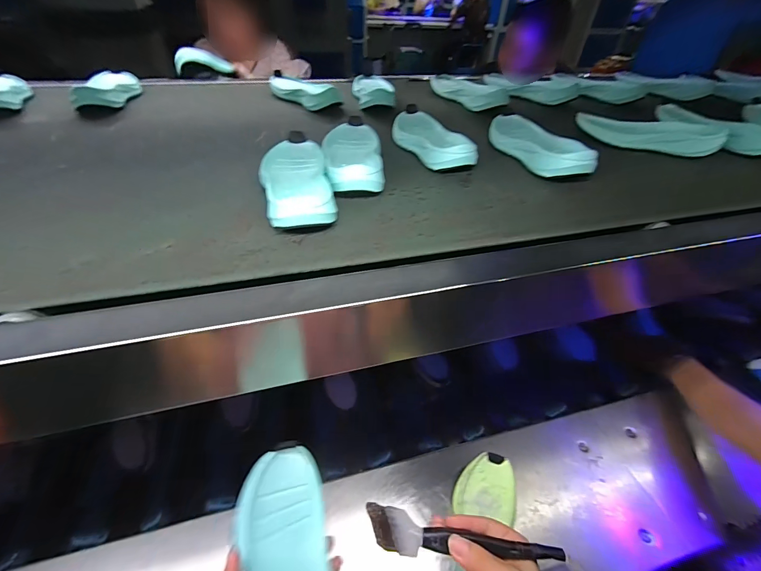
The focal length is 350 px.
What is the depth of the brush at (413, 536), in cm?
30.2
